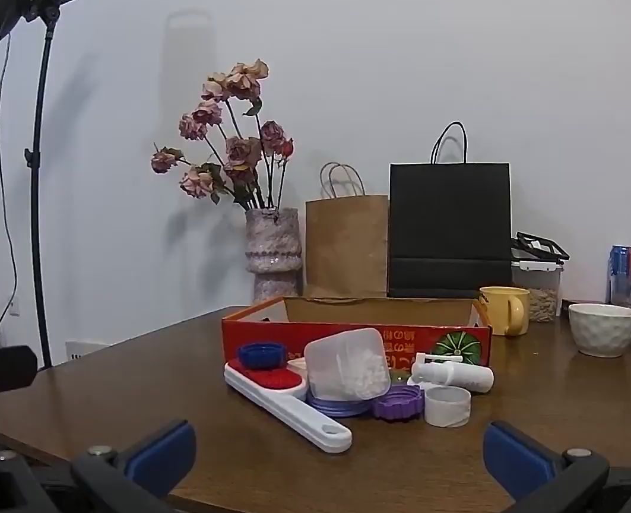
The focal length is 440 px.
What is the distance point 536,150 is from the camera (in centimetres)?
88.4

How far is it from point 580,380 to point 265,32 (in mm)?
1102

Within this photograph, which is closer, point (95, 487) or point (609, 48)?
point (95, 487)

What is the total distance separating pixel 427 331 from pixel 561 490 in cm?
42.1

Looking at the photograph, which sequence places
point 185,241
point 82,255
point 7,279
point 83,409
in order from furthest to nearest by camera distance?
point 7,279 → point 82,255 → point 185,241 → point 83,409

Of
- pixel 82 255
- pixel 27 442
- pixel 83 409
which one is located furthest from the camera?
pixel 82 255

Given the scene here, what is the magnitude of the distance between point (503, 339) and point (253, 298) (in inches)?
26.33

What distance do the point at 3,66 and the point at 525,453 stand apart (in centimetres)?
237.0

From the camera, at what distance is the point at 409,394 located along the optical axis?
399 mm

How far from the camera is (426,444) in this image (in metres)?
0.334

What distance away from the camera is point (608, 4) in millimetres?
782

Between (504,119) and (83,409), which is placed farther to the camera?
(504,119)

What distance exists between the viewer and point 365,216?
97.0cm

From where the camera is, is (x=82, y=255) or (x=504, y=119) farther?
(x=82, y=255)

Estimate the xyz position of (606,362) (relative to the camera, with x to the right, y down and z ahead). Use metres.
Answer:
(0.413, 0.138, 0.516)

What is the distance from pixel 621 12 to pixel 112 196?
153.7cm

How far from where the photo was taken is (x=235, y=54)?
1.133m

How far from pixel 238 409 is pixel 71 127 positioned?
54.91 inches

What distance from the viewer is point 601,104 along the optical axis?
81.8 centimetres

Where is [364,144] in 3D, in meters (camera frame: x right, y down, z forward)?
(0.112, -0.267, 1.022)

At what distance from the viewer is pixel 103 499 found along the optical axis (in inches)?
2.50

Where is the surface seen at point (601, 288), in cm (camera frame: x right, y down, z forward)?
(63.9, 5.1, 84.5)

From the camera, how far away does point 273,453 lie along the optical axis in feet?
1.089
